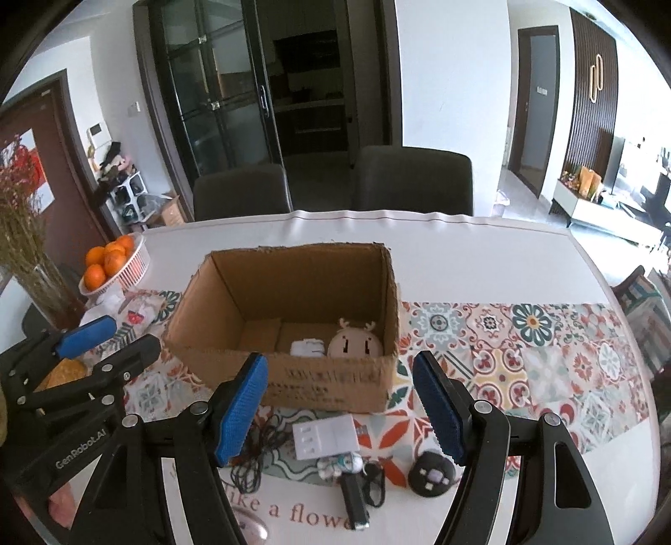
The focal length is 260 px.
- Can you estimate how far the spot at pixel [311, 466] is from the white plug adapter near [308, 347]?
A. 46.6 cm B. 26.9 cm C. 15.5 cm
- C
- Where along the depth axis is the worktop near [462, 247], counting from the camera?
A. 51.0 cm B. 80.7 cm C. 32.2 cm D. 20.4 cm
- A
- Need depth of the spot at pixel [439, 269] from the camera.
A. 12.2 cm B. 23.9 cm C. 6.2 cm D. 46.9 cm
- D
- Next, the distance between the worktop near [462, 247] and the spot at pixel [491, 397].
A. 143.8 cm B. 68.9 cm C. 33.1 cm D. 299.8 cm
- C
- Which one is farther, camera-wise: the spot at pixel [422, 420] or the spot at pixel [291, 184]?
A. the spot at pixel [422, 420] B. the spot at pixel [291, 184]
- B
- what is distance between the spot at pixel [422, 420] and the spot at pixel [259, 97]
A. 52.2 cm B. 163.4 cm C. 289.1 cm D. 92.3 cm
- B
- What's the camera's distance to the white plug adapter near [308, 347]?
A. 55.7 cm B. 32.4 cm
- B
- What's the range from the camera to the spot at pixel [260, 172]?
A. 67.0 cm B. 13.1 cm C. 38.9 cm D. 22.6 cm
- A
